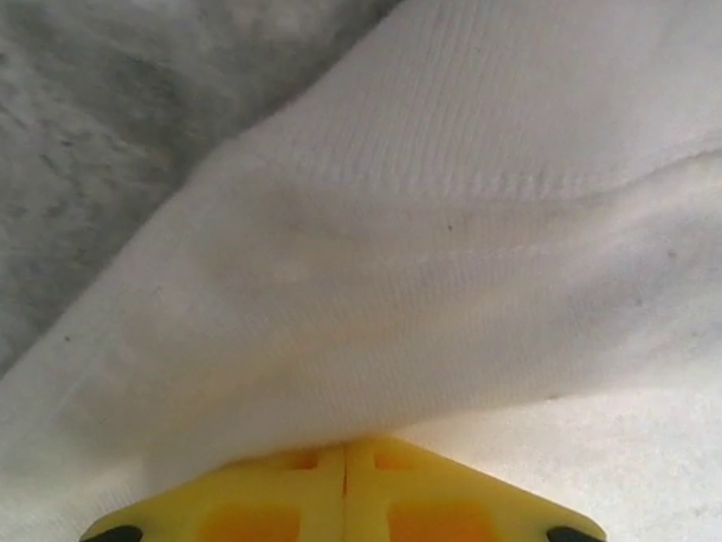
Operator: What's the z-distance of the surface at (x=66, y=360) from the camera?
Robot: 0.068 m
Operator: How far would I have to move to get from the surface at (x=252, y=237) to the surface at (x=423, y=199) in a straight line?
Robot: 0.019 m
Operator: Guess how far the surface at (x=423, y=199) is from the lens.
Robot: 0.068 m
Operator: What's the range from the camera to the surface at (x=269, y=200)?
Robot: 0.066 m
Operator: camera to the surface at (x=252, y=237) distance pls
Robot: 0.067 m
Operator: Depth of the surface at (x=237, y=418) from the viewer?
Robot: 0.078 m
Operator: How much distance separates the camera from the surface at (x=286, y=283)?
Robot: 0.071 m
